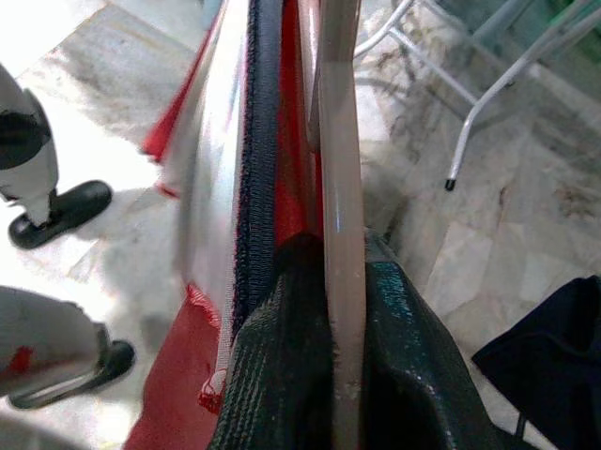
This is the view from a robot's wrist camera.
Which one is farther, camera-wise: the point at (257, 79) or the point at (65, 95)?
point at (65, 95)
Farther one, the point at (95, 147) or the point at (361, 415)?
point at (95, 147)
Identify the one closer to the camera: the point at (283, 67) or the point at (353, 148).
point at (353, 148)
